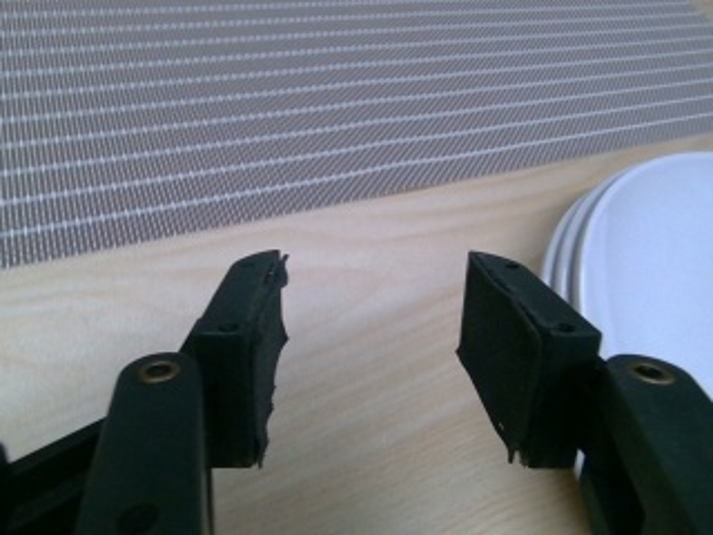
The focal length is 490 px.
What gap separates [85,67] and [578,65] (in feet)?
0.819

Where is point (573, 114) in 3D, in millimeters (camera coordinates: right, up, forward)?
(109, 77, 247)

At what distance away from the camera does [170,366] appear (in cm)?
7.0

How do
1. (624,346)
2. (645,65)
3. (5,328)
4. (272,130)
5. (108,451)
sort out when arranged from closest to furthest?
(108,451), (5,328), (624,346), (272,130), (645,65)

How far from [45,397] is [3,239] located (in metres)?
0.054

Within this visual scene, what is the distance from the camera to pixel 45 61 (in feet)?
0.610

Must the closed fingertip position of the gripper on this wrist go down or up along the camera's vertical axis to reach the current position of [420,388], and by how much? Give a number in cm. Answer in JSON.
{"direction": "down", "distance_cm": 3.0}

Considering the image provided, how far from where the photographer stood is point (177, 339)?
0.458 feet

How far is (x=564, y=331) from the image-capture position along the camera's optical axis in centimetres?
7.7

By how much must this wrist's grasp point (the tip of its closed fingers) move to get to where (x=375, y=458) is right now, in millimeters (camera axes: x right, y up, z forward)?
(1, -46, 22)

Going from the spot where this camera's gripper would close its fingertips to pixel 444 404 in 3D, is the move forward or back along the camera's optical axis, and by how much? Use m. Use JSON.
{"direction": "forward", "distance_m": 0.035}

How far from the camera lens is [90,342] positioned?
13.4 cm

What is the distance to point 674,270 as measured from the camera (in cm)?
19.4

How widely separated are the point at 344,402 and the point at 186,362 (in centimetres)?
7.8

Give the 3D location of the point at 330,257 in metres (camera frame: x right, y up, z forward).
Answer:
(-0.009, 0.003, 0.168)

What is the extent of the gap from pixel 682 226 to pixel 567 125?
7.2cm

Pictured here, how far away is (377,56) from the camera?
235 millimetres

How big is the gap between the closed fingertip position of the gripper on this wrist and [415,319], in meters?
0.052

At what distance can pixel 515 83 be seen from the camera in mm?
250

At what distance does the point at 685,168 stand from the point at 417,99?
0.371 ft

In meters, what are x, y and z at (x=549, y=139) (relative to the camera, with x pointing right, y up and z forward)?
(0.091, 0.060, 0.232)

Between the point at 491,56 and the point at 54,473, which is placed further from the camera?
the point at 491,56

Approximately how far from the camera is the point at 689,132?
0.862ft

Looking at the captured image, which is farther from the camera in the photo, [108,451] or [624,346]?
[624,346]

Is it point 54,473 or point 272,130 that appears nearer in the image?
point 54,473

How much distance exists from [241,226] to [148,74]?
0.278ft

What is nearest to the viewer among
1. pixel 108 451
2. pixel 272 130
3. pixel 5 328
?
pixel 108 451
